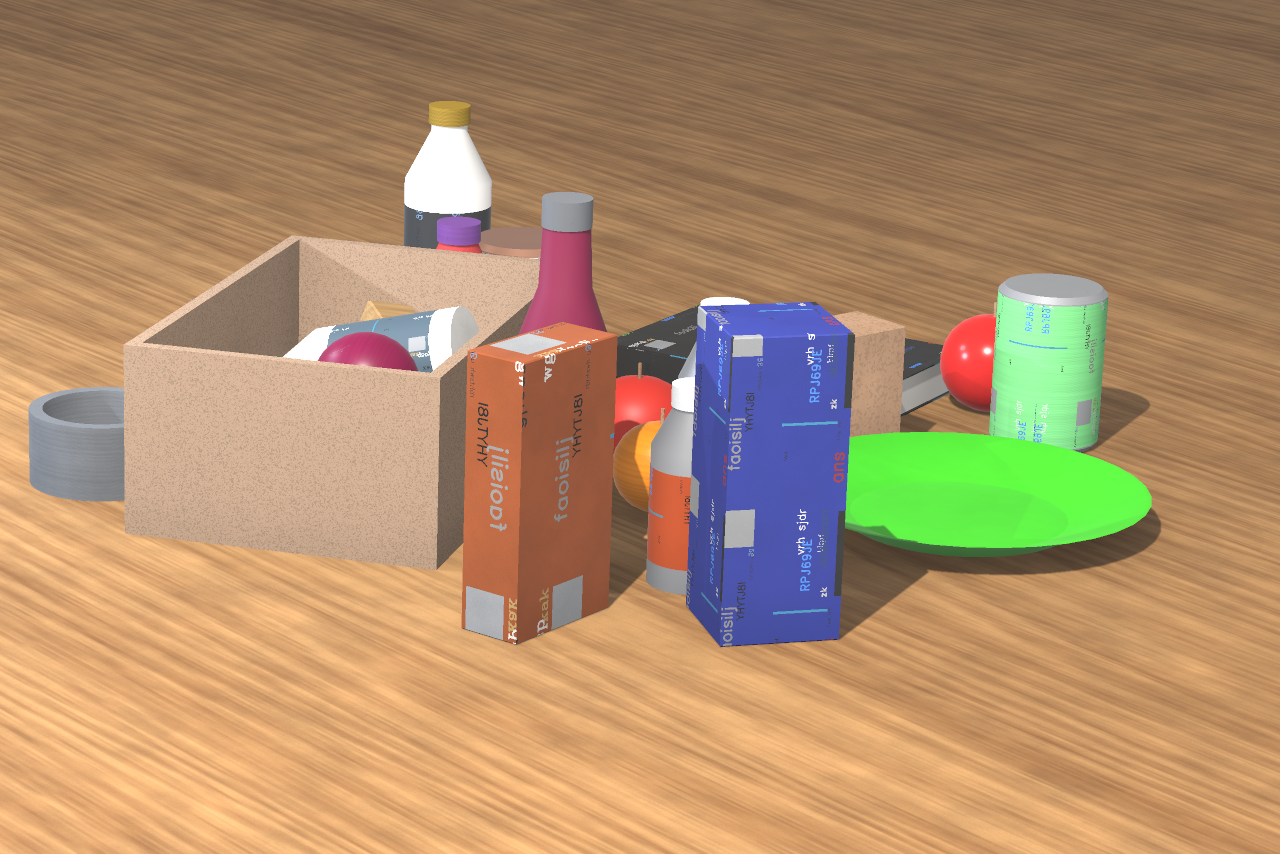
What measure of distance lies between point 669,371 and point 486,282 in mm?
185

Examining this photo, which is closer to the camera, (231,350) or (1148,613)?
(1148,613)

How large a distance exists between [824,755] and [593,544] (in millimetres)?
246

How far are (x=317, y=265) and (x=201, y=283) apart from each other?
0.371 m

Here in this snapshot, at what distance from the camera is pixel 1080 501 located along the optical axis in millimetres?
2306

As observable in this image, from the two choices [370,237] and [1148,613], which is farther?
[370,237]

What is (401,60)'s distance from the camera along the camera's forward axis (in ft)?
12.090

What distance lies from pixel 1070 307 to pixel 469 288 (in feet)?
1.320

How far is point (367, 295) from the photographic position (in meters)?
2.439

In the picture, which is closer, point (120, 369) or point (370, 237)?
point (120, 369)

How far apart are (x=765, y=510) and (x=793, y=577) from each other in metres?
0.045

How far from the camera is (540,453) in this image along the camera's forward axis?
202.1 cm

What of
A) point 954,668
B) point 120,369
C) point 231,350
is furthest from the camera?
point 120,369

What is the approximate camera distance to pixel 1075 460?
235.4 centimetres

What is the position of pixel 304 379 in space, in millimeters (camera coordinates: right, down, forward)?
(-200, -28, 2147)

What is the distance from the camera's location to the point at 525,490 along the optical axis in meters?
2.017

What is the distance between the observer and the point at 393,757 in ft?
6.141

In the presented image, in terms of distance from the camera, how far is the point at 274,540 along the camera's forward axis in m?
2.181

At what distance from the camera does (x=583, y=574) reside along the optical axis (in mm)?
2078

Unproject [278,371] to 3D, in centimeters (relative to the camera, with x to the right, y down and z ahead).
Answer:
(-21.6, -3.3, 215.0)

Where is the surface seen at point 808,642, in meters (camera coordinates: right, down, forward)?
(0.097, 0.123, 2.061)

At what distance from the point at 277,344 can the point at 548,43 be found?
1.436 m

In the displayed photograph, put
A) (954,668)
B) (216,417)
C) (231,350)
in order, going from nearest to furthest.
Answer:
(954,668) → (216,417) → (231,350)
